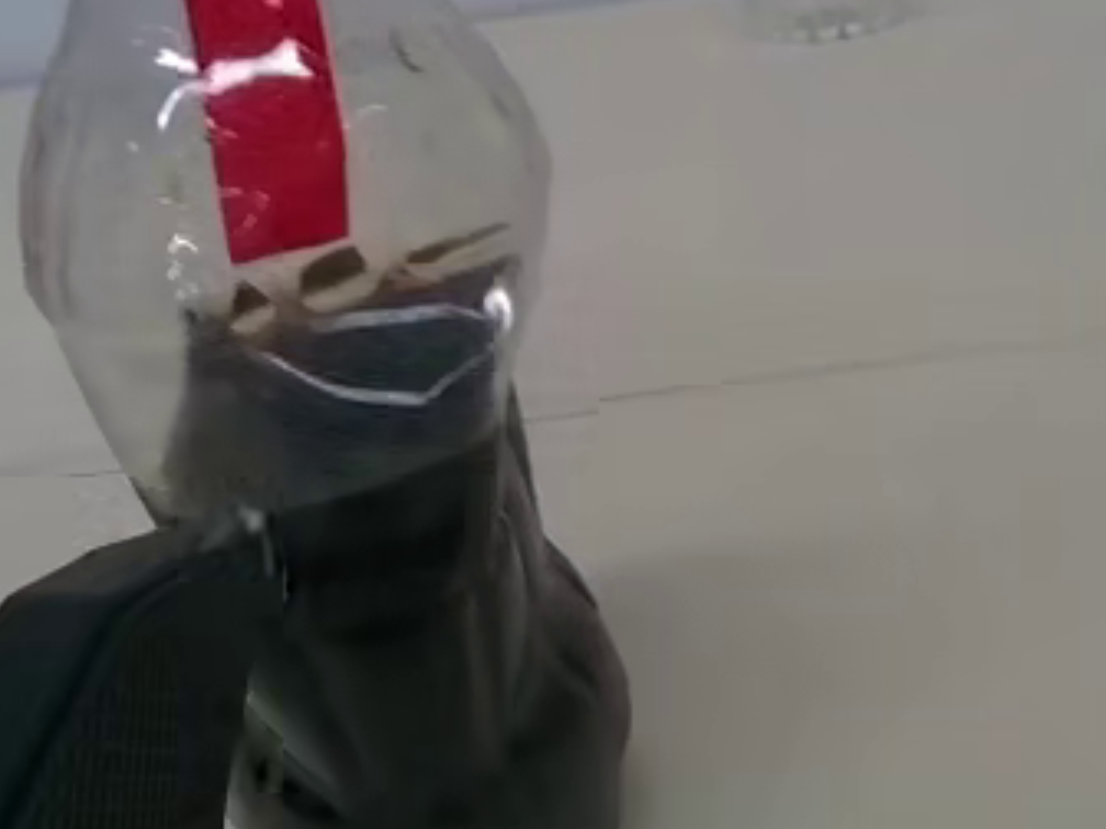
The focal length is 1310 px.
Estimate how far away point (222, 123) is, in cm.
11.8
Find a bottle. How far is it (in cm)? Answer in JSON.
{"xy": [288, 162], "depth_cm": 11.9}
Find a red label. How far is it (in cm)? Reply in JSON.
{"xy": [264, 77], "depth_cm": 11.9}
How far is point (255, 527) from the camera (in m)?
0.102
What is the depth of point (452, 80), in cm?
13.1
